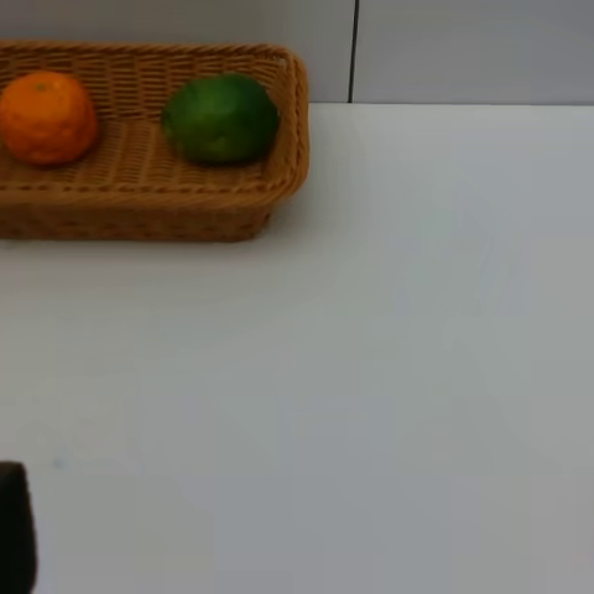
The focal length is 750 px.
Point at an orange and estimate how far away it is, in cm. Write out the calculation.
Pixel: (47, 123)
Endpoints: (31, 73), (61, 164)
Span in pixels = sqrt((61 - 31)**2 + (164 - 73)**2) = 96 px
Physical span ~ 7.1 cm
Depth = focal length * physical span / span in pixels = 750 * 7.1 / 96 = 55.5 cm
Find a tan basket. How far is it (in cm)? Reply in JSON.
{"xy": [129, 191], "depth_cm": 48.7}
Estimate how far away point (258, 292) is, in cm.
51.2
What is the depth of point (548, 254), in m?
0.541
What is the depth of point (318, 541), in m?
0.394
